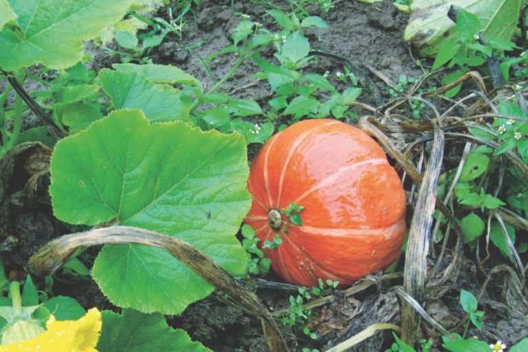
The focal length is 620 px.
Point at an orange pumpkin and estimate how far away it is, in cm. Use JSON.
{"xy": [327, 203], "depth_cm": 79.8}
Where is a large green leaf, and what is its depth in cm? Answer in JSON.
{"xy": [154, 201], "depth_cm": 65.2}
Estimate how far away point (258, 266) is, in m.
0.838
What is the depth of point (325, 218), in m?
0.802
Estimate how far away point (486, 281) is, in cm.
80.5
